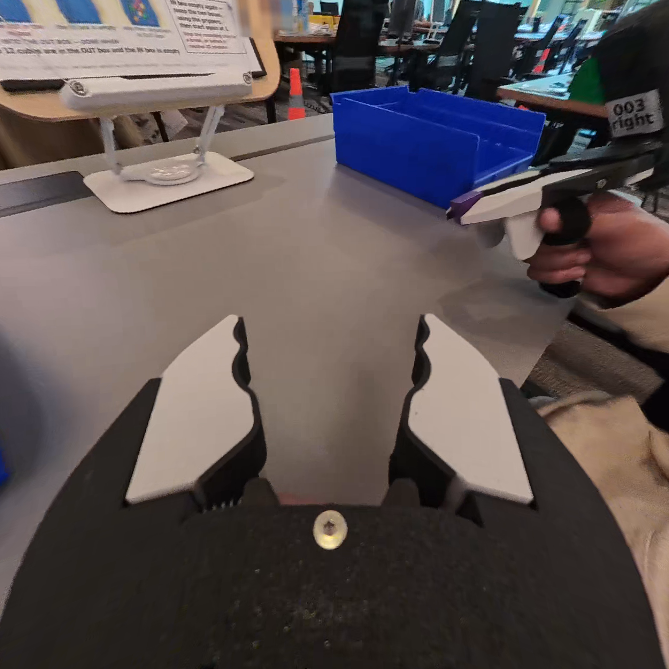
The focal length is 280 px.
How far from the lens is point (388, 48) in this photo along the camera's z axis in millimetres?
2737

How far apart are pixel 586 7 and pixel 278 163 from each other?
292.14 inches

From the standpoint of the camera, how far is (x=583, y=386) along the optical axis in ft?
3.604

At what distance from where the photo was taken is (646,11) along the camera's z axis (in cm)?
18.4

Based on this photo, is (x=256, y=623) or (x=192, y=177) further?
(x=192, y=177)

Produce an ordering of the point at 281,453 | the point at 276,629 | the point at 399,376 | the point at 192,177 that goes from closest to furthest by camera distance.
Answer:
the point at 276,629
the point at 281,453
the point at 399,376
the point at 192,177

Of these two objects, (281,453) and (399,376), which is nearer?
(281,453)

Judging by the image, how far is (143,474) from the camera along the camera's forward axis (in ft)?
0.201

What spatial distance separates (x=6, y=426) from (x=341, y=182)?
50.1 cm

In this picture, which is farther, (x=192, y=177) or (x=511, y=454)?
(x=192, y=177)

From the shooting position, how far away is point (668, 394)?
1.134ft

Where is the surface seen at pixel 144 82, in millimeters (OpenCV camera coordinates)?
(-203, -270, 300)

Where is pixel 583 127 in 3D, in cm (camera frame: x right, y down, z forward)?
(113.1, -94.4, 127.7)

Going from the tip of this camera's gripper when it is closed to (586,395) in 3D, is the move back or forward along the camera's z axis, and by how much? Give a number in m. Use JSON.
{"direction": "forward", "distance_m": 0.197}

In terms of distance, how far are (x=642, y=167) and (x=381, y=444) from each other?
0.271 meters

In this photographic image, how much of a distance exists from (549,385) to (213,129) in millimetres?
1322

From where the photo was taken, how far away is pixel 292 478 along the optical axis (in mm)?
177

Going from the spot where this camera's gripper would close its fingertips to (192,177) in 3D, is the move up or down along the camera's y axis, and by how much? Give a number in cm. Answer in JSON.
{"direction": "up", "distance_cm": 24.3}

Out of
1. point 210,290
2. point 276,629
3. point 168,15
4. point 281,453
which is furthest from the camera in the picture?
point 168,15

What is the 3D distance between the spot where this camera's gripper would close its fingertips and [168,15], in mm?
434

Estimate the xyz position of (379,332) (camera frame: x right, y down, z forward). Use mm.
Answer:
(42, -1, 262)

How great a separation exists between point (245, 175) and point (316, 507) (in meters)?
0.540

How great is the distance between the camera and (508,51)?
1842 mm

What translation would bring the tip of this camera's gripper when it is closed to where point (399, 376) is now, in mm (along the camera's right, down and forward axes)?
(55, 44, 88)

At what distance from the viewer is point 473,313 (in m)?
0.284

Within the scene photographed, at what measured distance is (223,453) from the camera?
0.065 meters

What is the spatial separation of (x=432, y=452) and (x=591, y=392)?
406 millimetres
